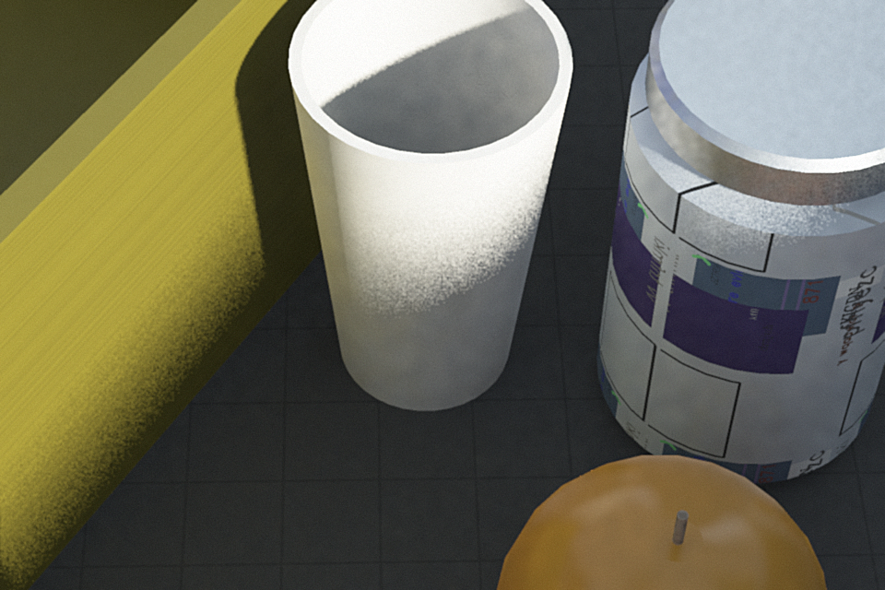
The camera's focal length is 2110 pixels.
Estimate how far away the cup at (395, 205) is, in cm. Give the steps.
Actual size ≈ 5.6 cm
Edges: (314, 205), (541, 205)
Size in pixels = 541 - 314 = 227 px
Distance from the camera = focal length * actual size / size in pixels = 2110 * 5.6 / 227 = 52.1 cm
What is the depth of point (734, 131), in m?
0.46
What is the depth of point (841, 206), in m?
0.47
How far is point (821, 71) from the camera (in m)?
0.48
